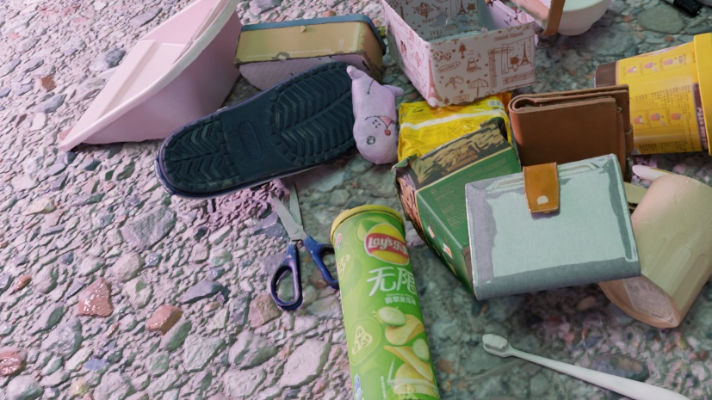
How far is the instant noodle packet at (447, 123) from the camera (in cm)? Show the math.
Opposite edges: (399, 132), (509, 121)
Actual size ≈ 12.0 cm
Size in pixels = √((509 - 399)² + (132 - 121)²) = 111 px
Focal length ≈ 790 px
Distance = focal length × actual size / size in pixels = 790 × 12.0 / 111 = 85.4 cm
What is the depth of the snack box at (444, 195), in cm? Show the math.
Opposite edges: (411, 156), (473, 292)
Actual size ≈ 13.6 cm
Size in pixels = √((473 - 411)² + (292 - 156)²) = 149 px
Distance = focal length × actual size / size in pixels = 790 × 13.6 / 149 = 72.1 cm
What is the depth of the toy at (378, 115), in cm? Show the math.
Opposite edges: (364, 72), (374, 164)
Actual size ≈ 10.2 cm
Size in pixels = √((374 - 364)² + (164 - 72)²) = 93 px
Distance = focal length × actual size / size in pixels = 790 × 10.2 / 93 = 86.6 cm
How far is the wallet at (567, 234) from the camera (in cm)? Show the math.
Opposite edges: (469, 240), (630, 214)
Actual size ≈ 13.1 cm
Size in pixels = √((630 - 469)² + (240 - 214)²) = 163 px
Distance = focal length × actual size / size in pixels = 790 × 13.1 / 163 = 63.5 cm
